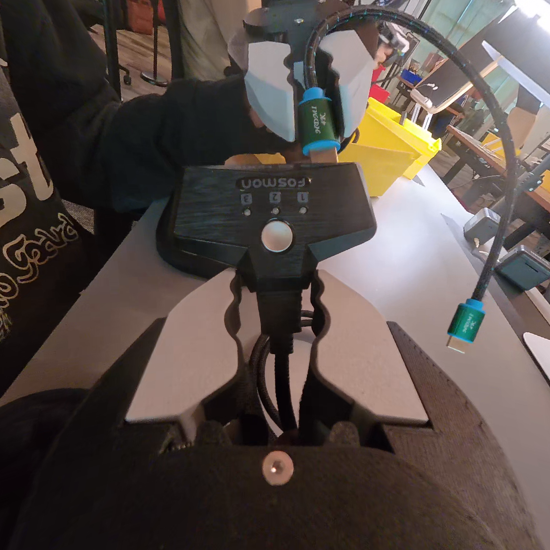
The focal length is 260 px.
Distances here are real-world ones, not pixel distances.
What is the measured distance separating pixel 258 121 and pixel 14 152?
0.213m

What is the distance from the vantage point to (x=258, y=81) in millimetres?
147

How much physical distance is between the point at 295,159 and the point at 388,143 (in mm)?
406

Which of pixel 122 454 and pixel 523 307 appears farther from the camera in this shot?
pixel 523 307

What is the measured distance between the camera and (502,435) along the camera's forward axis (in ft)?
0.857

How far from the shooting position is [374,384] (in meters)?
0.069

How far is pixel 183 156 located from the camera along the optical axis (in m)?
0.301

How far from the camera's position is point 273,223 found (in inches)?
4.82

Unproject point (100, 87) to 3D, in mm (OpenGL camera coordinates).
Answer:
(-186, 199, -292)

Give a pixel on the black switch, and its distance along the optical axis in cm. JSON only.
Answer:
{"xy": [269, 206], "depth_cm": 12.4}

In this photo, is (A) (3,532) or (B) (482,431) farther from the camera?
(A) (3,532)

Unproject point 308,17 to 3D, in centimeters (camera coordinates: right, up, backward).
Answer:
(2.2, 17.0, -18.2)

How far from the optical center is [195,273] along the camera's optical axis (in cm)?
25.3

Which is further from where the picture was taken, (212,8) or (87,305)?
(212,8)

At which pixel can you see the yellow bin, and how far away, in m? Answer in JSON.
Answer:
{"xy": [400, 139], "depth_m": 0.528}

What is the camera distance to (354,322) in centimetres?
9.1

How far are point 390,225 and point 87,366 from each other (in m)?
0.507

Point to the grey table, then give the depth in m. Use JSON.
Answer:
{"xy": [404, 234], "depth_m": 0.503}

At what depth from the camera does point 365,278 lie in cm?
35.9

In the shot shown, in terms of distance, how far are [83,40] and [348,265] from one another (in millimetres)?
381
